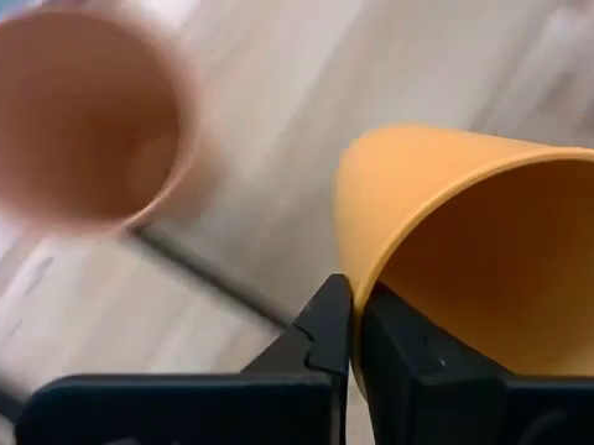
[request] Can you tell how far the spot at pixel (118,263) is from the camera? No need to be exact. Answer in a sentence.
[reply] Its depth is about 41 centimeters.
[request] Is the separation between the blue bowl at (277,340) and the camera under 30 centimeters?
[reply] I don't see the blue bowl anywhere in the frame.
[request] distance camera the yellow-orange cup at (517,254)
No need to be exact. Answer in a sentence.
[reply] Its depth is about 14 centimeters.
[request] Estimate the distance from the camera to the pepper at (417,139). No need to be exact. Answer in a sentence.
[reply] I can't spot any pepper.
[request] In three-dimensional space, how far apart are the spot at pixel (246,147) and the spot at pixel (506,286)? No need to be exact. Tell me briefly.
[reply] 18 centimeters
